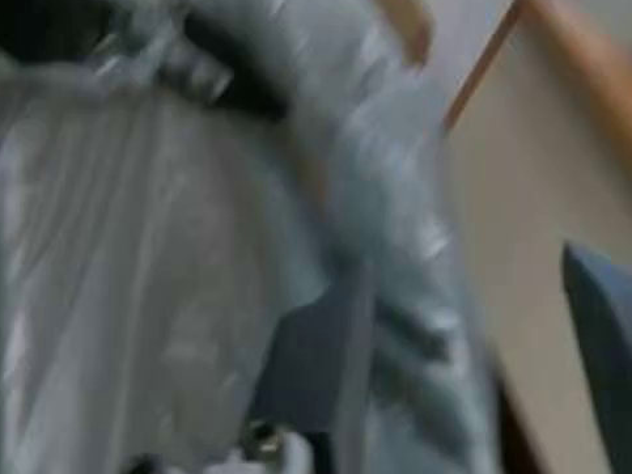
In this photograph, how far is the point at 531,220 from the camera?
17.77 inches

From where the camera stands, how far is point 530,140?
1.511ft

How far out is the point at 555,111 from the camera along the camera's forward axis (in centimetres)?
44.4

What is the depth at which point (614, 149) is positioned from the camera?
0.393 metres

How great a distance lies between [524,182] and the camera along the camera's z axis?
46.2 centimetres

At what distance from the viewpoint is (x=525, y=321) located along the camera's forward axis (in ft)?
1.466

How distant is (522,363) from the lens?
1.457ft

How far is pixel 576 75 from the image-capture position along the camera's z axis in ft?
1.387

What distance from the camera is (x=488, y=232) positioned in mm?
486
